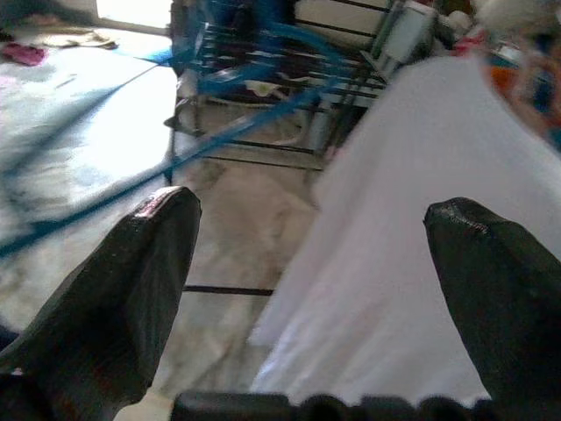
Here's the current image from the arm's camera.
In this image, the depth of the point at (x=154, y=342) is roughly 7 centimetres.
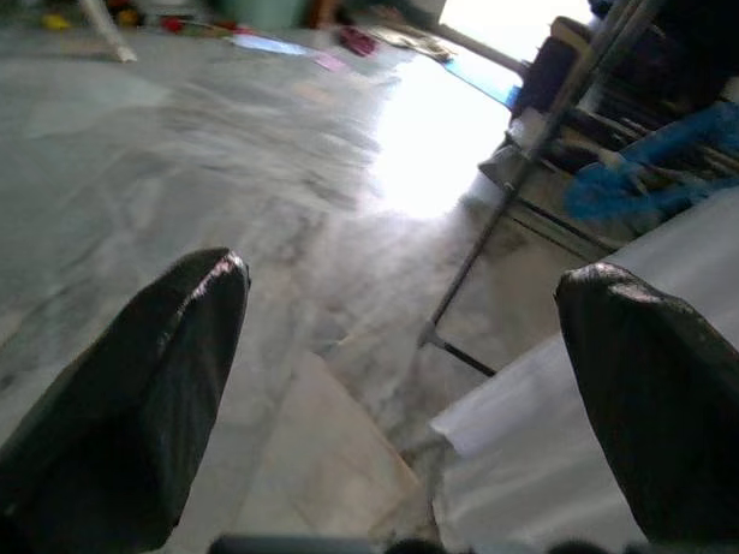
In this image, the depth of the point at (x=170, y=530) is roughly 7 centimetres.
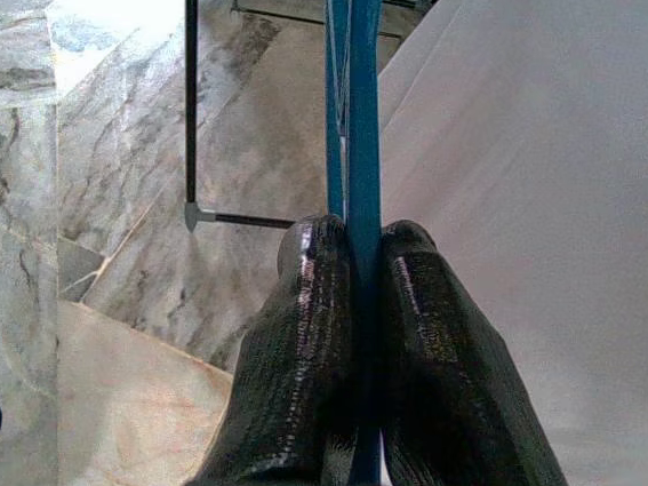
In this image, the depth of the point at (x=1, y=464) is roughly 69 centimetres.
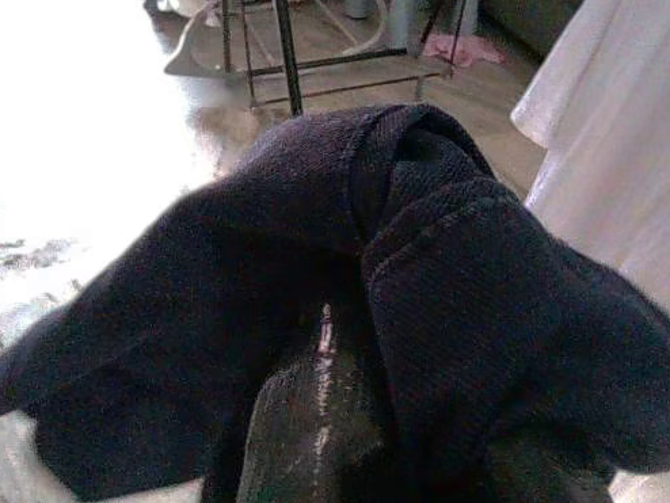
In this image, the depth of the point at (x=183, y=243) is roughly 9 centimetres.
